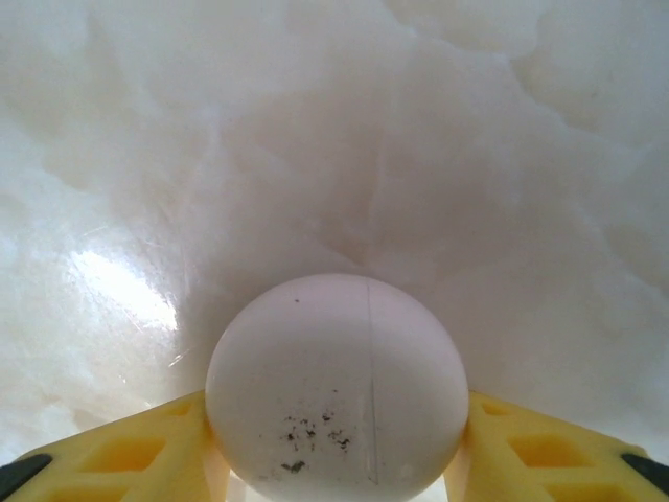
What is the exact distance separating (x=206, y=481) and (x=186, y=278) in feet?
0.13

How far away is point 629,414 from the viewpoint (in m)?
0.09

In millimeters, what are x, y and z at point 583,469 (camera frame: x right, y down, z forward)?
(37, 31, 60)

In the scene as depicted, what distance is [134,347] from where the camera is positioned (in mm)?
91

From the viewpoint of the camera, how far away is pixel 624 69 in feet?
0.23

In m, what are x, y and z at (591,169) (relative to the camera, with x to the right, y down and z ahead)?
(0.047, -0.016, 0.075)

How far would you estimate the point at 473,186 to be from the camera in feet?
0.25

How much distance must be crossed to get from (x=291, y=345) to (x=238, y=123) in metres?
0.04

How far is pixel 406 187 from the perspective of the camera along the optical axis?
0.08 metres

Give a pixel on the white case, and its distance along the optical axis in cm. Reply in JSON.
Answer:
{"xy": [337, 387], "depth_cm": 7.1}

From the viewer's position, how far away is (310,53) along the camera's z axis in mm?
71

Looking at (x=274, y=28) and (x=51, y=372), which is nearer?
(x=274, y=28)

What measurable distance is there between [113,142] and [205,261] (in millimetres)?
28

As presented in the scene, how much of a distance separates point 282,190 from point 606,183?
6.1cm

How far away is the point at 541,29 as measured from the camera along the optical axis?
2.69 inches

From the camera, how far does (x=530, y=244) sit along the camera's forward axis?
80mm

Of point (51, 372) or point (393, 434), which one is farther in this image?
point (51, 372)
